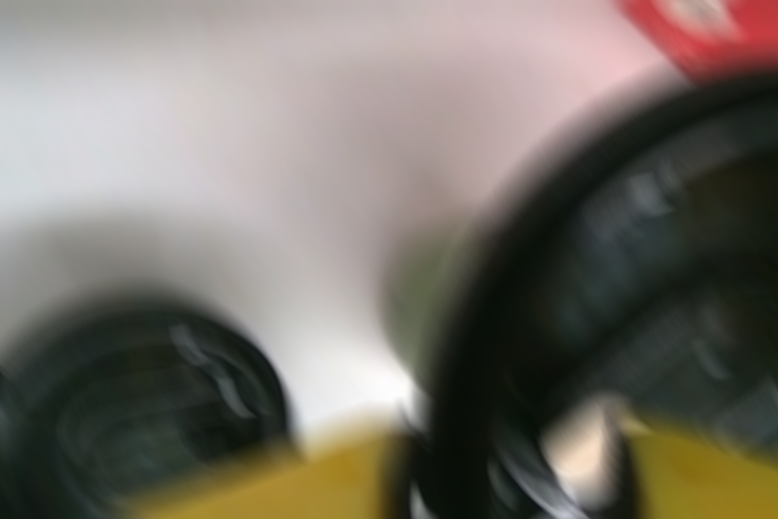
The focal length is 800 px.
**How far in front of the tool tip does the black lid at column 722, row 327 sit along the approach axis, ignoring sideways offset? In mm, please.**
26

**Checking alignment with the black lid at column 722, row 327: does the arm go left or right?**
right

